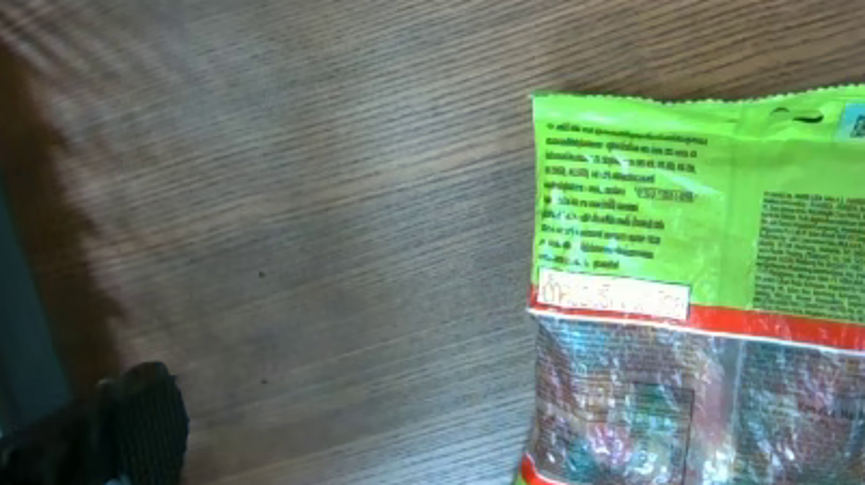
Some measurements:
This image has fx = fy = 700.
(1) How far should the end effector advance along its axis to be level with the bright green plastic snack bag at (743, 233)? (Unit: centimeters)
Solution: 11.7 centimeters
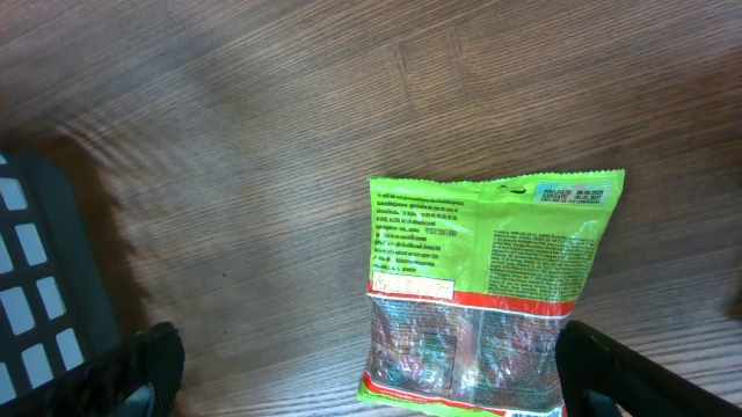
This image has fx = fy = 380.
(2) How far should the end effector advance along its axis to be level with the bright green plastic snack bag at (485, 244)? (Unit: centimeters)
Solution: 11.8 centimeters
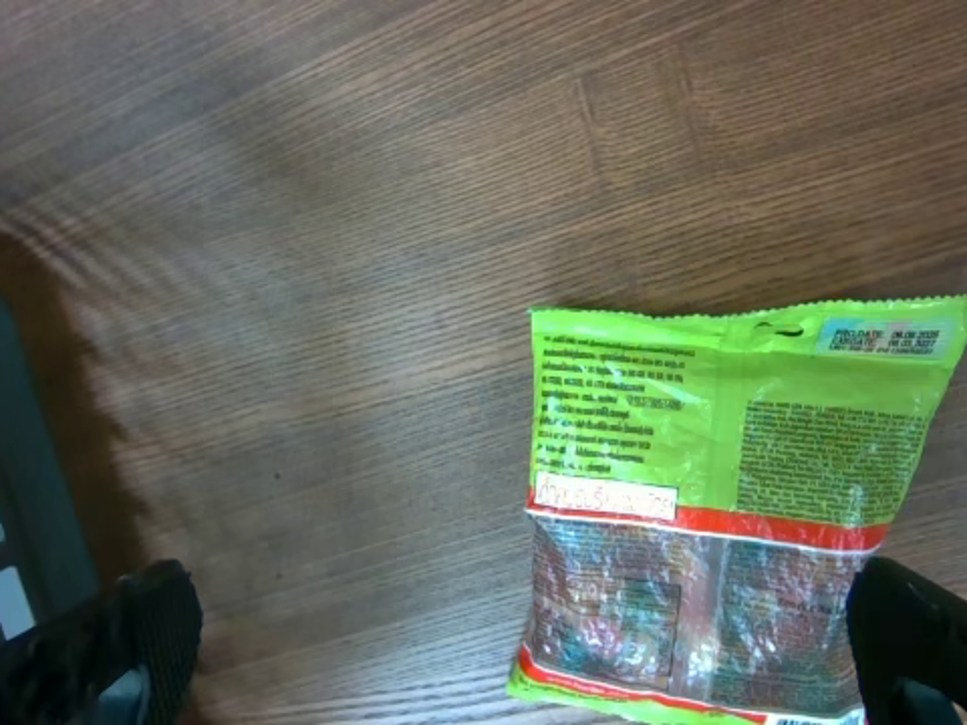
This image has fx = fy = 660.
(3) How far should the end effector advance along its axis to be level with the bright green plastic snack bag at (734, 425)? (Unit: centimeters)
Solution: 11.8 centimeters
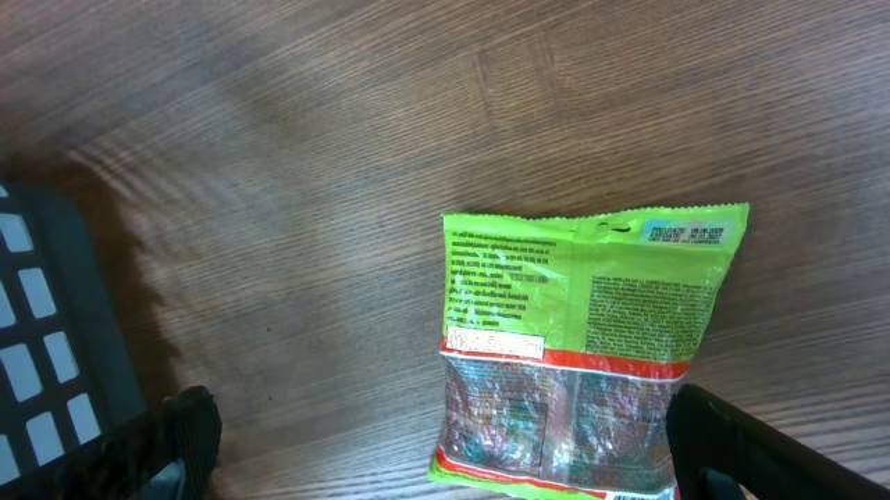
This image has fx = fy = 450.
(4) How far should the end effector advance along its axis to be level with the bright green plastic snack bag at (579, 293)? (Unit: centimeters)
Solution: 11.9 centimeters
